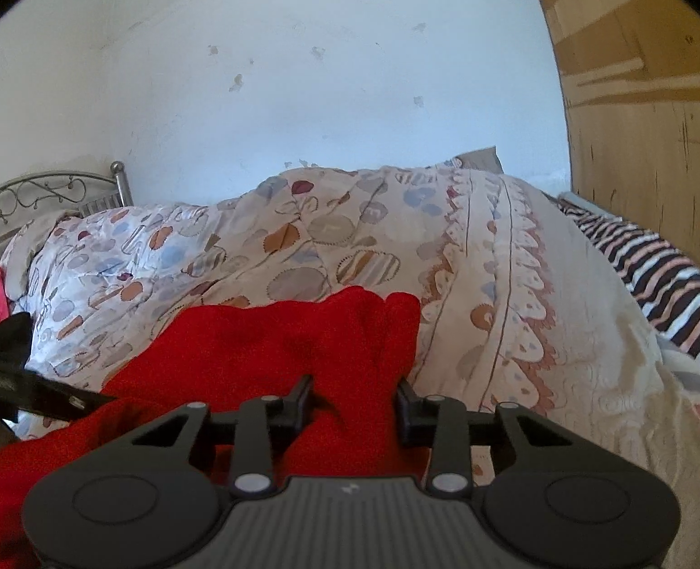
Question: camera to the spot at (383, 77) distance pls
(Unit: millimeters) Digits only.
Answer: 1153

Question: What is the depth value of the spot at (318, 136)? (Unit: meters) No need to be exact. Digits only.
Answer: 1.32

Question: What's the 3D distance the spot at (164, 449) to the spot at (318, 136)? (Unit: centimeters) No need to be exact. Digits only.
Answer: 142

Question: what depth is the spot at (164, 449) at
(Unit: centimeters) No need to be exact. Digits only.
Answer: 6

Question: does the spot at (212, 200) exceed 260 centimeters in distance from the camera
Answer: no

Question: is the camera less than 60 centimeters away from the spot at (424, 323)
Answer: yes

